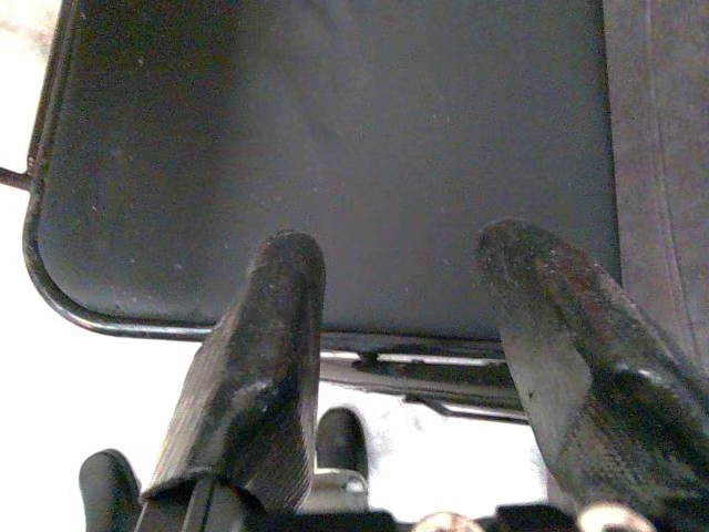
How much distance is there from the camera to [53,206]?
0.960 feet

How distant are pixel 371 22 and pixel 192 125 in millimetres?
148

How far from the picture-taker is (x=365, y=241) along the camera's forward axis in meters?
0.291

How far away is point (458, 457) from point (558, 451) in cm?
63.3

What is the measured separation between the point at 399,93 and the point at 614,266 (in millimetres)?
189

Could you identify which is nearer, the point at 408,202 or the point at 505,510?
the point at 505,510

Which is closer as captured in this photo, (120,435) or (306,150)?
(306,150)

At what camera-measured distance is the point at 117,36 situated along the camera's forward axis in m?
0.318

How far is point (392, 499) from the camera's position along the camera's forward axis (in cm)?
62.8

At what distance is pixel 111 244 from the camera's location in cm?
28.7

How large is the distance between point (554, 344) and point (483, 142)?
26.3 cm

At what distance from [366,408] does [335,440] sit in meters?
0.063

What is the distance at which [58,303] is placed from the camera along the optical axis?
279 millimetres

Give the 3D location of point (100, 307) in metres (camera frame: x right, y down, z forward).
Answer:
(-0.161, 0.030, 0.278)

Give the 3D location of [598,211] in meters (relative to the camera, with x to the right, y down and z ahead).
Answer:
(0.166, -0.033, 0.309)

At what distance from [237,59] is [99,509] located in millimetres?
598

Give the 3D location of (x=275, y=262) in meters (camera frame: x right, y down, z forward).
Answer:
(-0.014, 0.000, 0.074)

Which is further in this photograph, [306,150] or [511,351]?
[306,150]

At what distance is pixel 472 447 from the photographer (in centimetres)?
64.4

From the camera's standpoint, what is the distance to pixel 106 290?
0.921ft

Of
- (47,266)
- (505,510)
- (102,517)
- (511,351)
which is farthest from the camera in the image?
(102,517)

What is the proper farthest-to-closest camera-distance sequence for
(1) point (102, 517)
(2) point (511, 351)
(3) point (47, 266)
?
(1) point (102, 517) > (3) point (47, 266) > (2) point (511, 351)

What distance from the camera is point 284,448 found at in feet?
0.203
